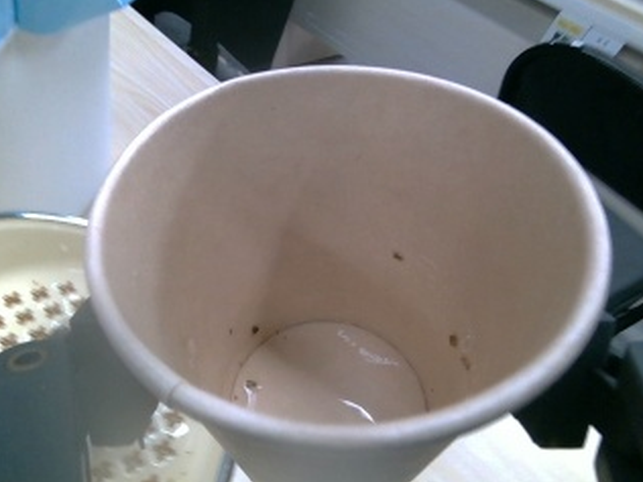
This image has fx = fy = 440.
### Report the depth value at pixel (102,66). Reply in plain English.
Roughly 28.7 cm.

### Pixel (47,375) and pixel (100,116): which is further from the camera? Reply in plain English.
That's pixel (100,116).

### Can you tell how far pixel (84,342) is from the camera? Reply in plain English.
Close to 6.9 cm.

